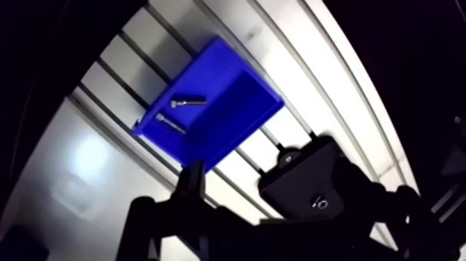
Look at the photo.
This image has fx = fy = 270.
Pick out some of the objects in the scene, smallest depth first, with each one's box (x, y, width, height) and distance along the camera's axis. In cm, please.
- metal bolt: [171, 100, 36, 8]; 34.7 cm
- blue plastic bin: [133, 38, 151, 133]; 35.3 cm

